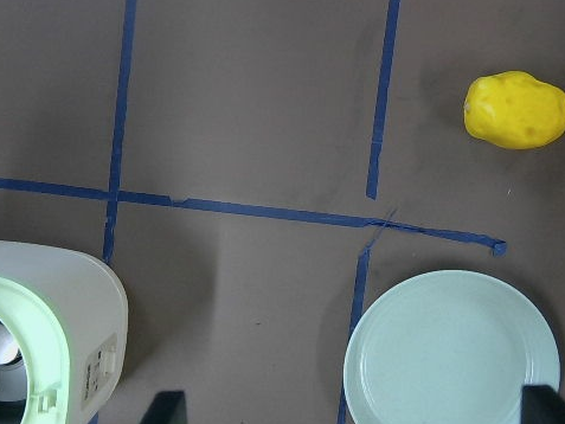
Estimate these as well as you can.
Is the point at (x=262, y=354) less than 300 mm from the camera? (yes/no)
No.
How far back from the lens is the small control panel? No need to be exact. If something is missing from the image, reply "can't see it".
463 mm.
What depth would a depth sensor at the camera report for the point at (x=283, y=30)? No need to be exact.
506 mm.
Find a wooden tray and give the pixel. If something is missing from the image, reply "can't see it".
can't see it
